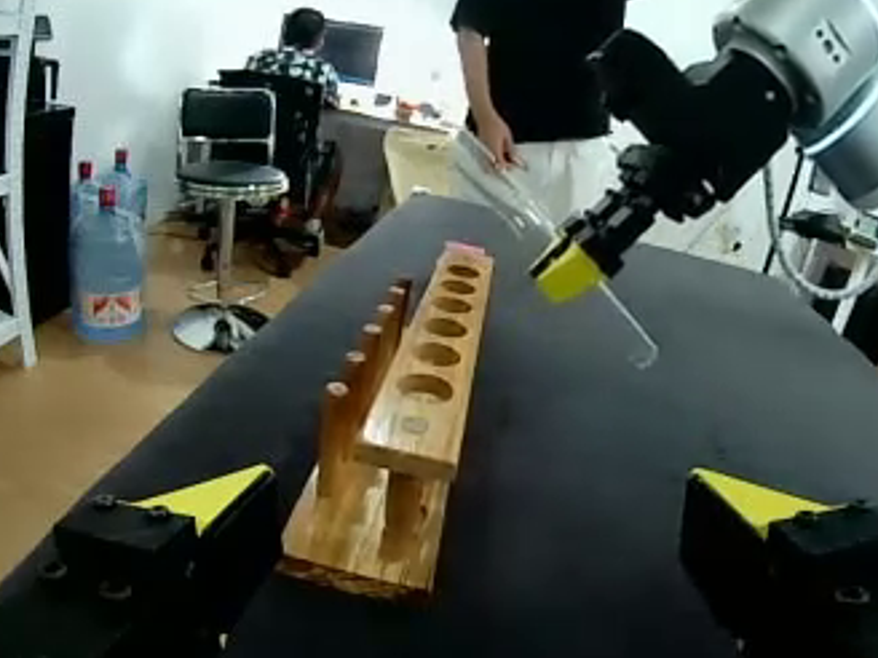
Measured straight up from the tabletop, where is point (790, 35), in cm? 28.2
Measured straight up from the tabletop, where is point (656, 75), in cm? 23.3
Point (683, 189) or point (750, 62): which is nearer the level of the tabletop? point (683, 189)
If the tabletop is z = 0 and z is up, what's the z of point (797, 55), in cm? 27.2
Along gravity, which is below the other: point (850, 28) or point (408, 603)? point (408, 603)
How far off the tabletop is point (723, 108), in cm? 22.7
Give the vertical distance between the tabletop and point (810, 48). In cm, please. 27.9
